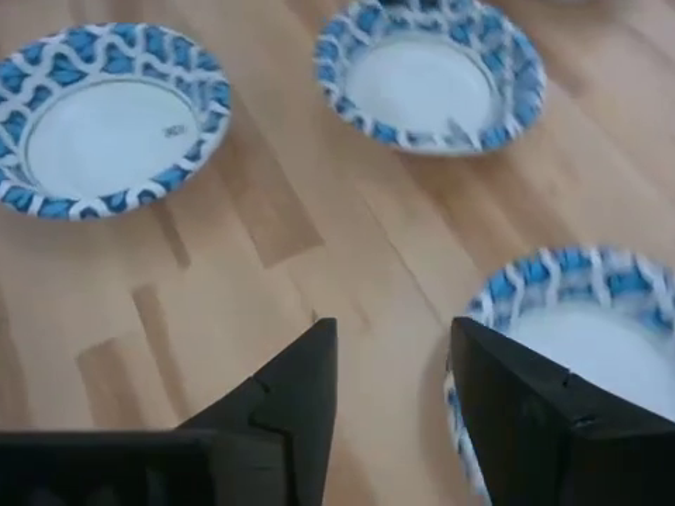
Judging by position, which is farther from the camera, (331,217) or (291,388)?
(331,217)

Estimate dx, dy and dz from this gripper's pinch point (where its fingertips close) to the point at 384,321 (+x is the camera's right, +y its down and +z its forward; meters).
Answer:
(0.018, 0.026, 0.194)

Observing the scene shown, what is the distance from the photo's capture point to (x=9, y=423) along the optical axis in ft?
0.88

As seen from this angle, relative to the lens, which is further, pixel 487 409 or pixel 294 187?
pixel 294 187

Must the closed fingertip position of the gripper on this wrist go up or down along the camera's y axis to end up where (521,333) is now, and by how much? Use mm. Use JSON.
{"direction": "down", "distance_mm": 31}

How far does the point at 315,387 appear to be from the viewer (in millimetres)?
73

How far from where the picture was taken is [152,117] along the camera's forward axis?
1.228 ft

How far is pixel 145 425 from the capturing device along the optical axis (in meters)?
0.27

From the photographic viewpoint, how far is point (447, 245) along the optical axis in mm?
330

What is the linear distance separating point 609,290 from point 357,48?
0.28 meters

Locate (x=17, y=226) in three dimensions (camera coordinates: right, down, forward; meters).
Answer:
(-0.229, -0.019, 0.329)

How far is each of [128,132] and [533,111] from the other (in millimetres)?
315

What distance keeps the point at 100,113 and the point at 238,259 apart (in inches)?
6.99

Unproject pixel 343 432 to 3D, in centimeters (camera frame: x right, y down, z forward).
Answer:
(0.4, 10.7, 27.0)

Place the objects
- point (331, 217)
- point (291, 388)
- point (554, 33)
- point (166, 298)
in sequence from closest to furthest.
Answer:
1. point (291, 388)
2. point (166, 298)
3. point (331, 217)
4. point (554, 33)

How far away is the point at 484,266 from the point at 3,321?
32.4 centimetres

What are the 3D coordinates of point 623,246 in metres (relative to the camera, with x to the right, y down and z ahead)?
(0.214, -0.005, 0.333)

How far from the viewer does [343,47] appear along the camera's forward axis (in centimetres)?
38.2

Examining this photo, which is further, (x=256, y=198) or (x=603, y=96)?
(x=603, y=96)

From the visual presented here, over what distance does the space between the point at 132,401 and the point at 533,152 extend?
0.35 metres

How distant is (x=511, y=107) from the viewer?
1.172ft

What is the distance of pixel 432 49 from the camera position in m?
0.41

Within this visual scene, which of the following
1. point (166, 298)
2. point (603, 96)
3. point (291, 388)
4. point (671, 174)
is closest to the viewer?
point (291, 388)

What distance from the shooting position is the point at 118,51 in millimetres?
372

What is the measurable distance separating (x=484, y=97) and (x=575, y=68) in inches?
4.21

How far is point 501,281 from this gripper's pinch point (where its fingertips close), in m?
0.17

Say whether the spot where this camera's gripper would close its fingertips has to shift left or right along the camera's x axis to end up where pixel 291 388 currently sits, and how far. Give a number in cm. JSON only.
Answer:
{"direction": "left", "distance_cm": 2.0}
